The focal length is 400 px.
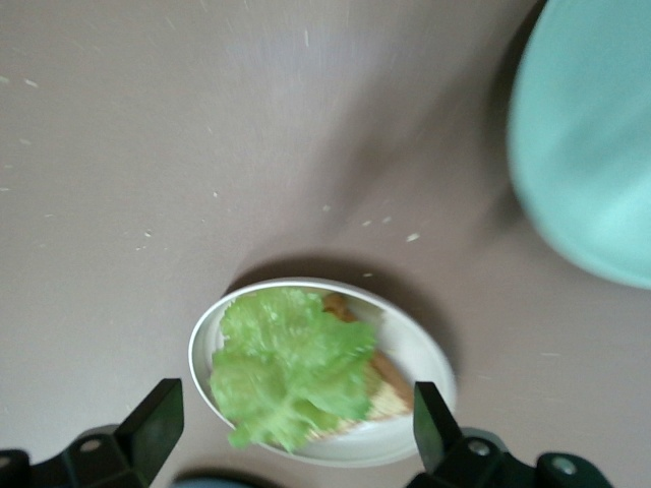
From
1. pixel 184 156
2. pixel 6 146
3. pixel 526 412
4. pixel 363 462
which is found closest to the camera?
pixel 184 156

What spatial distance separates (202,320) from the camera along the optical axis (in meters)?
0.281

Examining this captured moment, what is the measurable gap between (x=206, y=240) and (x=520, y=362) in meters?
0.244

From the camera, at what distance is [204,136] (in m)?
0.239

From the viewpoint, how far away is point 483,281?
0.256 meters

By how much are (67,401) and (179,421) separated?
0.373 metres

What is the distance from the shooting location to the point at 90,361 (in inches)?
14.95

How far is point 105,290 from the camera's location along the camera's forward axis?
32.4cm

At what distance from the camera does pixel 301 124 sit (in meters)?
0.225

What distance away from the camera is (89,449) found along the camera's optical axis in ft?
0.334

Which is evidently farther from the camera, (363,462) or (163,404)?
(363,462)

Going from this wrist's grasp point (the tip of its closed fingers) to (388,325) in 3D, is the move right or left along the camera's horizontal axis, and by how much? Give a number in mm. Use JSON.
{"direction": "right", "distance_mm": 54}

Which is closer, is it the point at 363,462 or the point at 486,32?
the point at 486,32

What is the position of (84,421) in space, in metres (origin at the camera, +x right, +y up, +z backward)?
(-0.276, -0.199, -0.441)

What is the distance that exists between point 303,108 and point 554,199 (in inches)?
5.69

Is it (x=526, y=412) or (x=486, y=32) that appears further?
(x=526, y=412)

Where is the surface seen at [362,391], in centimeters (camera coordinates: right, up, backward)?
(2.4, -10.0, -26.9)

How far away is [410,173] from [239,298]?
0.142 meters

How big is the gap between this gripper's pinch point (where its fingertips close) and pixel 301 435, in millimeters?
188

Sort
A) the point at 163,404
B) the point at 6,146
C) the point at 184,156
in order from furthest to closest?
the point at 6,146
the point at 184,156
the point at 163,404

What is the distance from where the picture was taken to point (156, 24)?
0.210 metres

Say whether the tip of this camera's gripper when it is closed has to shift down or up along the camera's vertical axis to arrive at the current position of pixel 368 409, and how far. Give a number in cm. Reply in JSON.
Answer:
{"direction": "down", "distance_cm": 5.4}

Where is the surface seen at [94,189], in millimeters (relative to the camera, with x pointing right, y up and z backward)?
(-164, 39, -274)

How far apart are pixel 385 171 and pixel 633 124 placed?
12.3 cm

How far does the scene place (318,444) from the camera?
14.00 inches

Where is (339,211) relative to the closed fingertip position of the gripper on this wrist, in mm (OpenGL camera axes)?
(18, 81, -86)
